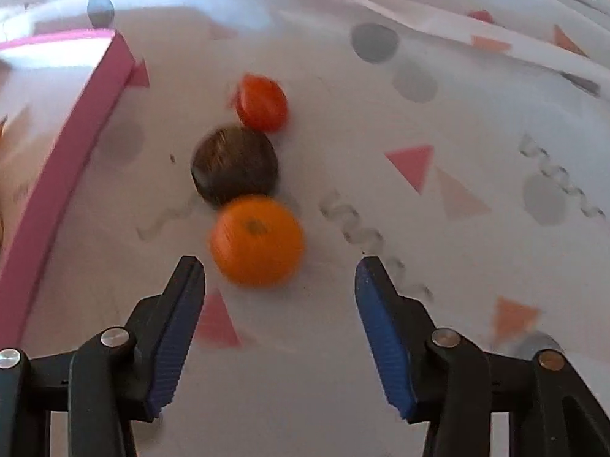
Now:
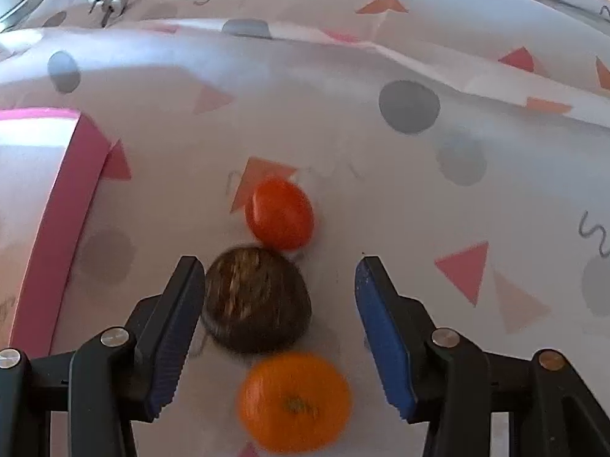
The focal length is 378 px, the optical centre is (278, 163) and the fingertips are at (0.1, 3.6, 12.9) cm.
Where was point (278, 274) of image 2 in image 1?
[255, 142]
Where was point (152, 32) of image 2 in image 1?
out of view
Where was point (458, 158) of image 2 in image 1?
[414, 83]
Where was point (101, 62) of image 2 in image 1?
[132, 3]
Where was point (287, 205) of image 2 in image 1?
[268, 97]
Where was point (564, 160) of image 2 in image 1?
[508, 92]
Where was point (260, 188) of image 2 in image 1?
[248, 84]
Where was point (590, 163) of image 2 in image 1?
[532, 96]
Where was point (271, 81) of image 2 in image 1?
[267, 19]
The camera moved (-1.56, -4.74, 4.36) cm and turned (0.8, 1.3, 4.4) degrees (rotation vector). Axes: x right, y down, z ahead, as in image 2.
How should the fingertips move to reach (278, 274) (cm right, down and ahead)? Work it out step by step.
In image 1: (255, 142)
Lens distortion: small
With the camera's turn undone = (255, 142) rotated by (-0.8, -1.3, -4.4) degrees = (245, 149)
Shift in y = 149 - 274 = -125 px
Pixels from centre = 149 - 163 = -14 px
Depth = (focal length · move down - pixels from centre · move ahead) / shift = (378 · (-4.74) - (-14) · 4.36) / (-125) = (-1791.72 - (-61.04)) / (-125) = -1730.68 / (-125) = 13.8 cm
Right of the camera = (x - centre x) · depth / focal length = (278 - 278) · 13.8 / 378 = 0.0 cm
Down from the camera = (y - centre y) · depth / focal length = (274 - 163) · 13.8 / 378 = 4.1 cm
Offset = (right, down, depth) - fingertips = (0.0, 4.1, 13.8) - (0.1, 3.6, 12.9) = (-0.1, 0.5, 0.9) cm
Between the fingers? maybe
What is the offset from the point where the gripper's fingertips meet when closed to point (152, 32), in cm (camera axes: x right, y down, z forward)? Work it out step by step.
In image 1: out of view, so can't triangulate
Depth by eye ≈ 20.6 cm
Right of the camera ≈ -7.5 cm
Down from the camera ≈ -7.8 cm
Offset = (right, down, depth) - fingertips = (-7.5, -7.8, 20.6) - (0.1, 3.6, 12.9) = (-7.6, -11.4, 7.7) cm
Between the fingers? no
